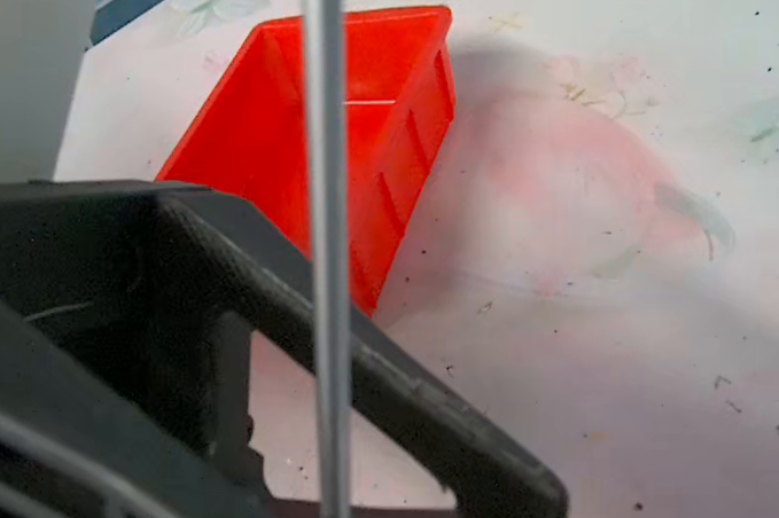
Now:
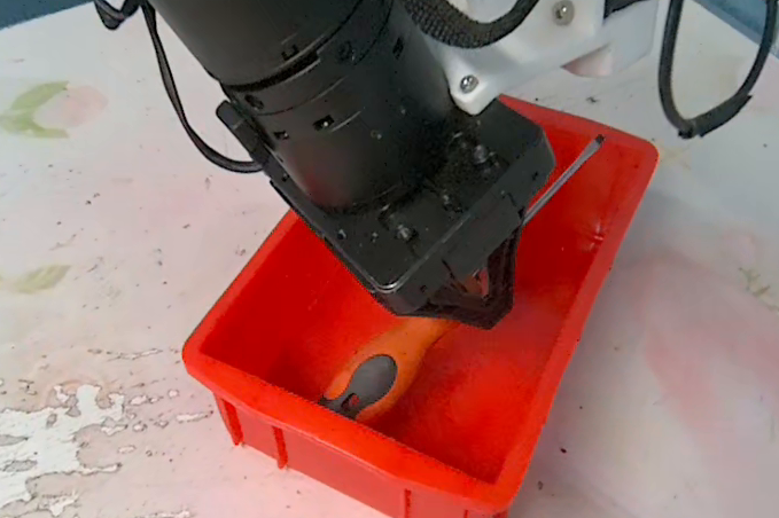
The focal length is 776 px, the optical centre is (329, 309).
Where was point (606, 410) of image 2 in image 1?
[456, 214]
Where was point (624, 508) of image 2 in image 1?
[471, 273]
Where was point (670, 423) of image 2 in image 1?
[506, 207]
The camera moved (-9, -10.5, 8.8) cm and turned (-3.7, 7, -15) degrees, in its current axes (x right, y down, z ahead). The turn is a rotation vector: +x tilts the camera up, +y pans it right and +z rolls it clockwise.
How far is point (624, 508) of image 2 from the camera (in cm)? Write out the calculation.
Match in image 1: (471, 273)
Lens distortion: small, but non-square pixels can throw off triangulation
Estimated depth: about 31.4 cm
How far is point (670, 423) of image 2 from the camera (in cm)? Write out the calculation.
Match in image 1: (506, 207)
Lens distortion: small, but non-square pixels can throw off triangulation
Estimated depth: about 33.6 cm
